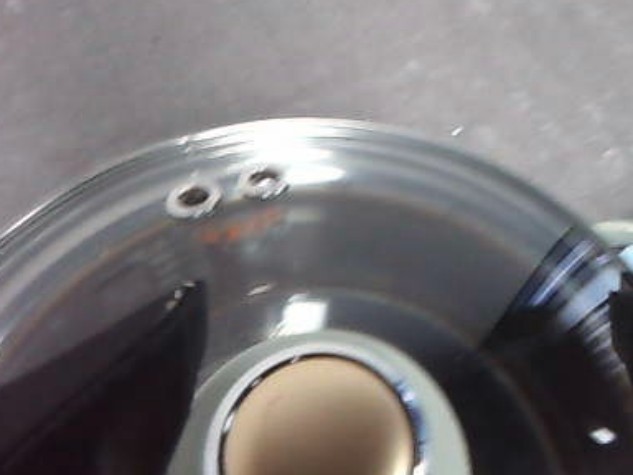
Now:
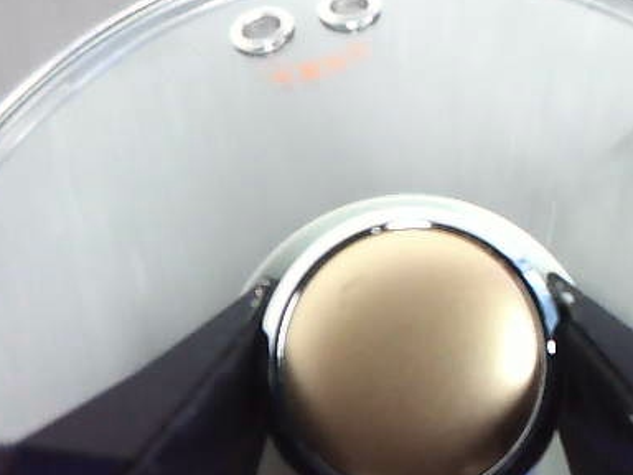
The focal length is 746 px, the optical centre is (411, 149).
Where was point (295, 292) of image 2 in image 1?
moved
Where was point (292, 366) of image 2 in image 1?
moved
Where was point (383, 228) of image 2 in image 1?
moved
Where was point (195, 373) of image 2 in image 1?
on the gripper
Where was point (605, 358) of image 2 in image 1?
on the gripper
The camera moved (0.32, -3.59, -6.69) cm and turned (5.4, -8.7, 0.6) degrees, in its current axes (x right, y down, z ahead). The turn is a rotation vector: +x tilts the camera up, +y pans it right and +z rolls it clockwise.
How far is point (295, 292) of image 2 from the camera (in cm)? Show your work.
Same point in image 1: it moved, so can't triangulate
Depth ≈ 11.0 cm
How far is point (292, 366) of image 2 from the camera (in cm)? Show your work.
Same point in image 1: it moved, so can't triangulate
Depth ≈ 10.4 cm
